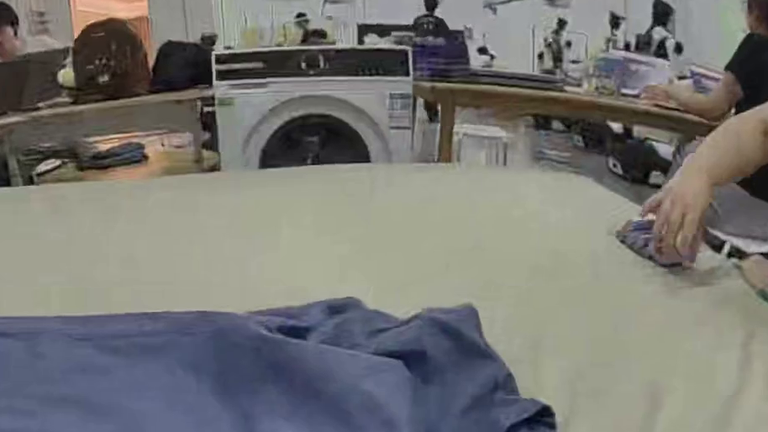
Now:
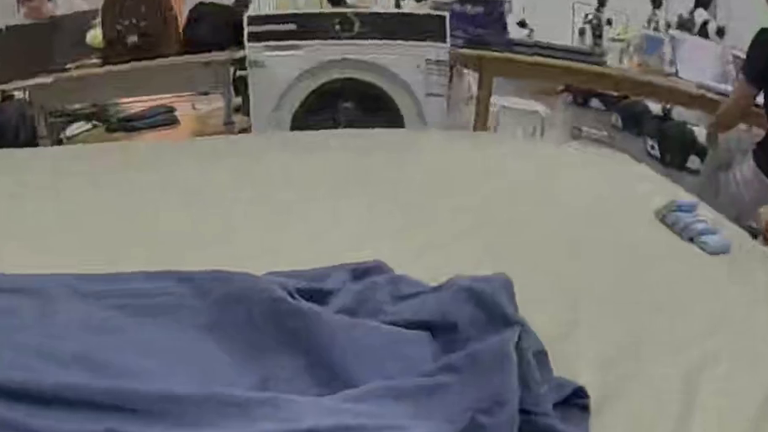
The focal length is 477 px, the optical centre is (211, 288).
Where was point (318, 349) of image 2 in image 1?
[300, 381]
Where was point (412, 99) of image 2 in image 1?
[377, 133]
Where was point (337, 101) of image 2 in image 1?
[303, 135]
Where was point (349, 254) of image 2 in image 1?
[324, 291]
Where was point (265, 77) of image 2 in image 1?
[233, 114]
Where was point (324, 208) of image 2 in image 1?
[296, 245]
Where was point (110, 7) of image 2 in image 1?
[81, 46]
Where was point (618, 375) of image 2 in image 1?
[582, 392]
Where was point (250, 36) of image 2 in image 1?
[218, 74]
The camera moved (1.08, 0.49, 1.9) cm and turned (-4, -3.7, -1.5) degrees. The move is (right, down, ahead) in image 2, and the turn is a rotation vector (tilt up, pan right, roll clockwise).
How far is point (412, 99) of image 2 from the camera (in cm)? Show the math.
In image 1: (377, 133)
Lens distortion: too large to triangulate
Depth ~ 121.8 cm
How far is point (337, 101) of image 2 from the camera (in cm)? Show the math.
In image 1: (303, 135)
Lens distortion: too large to triangulate
Depth ~ 129.2 cm
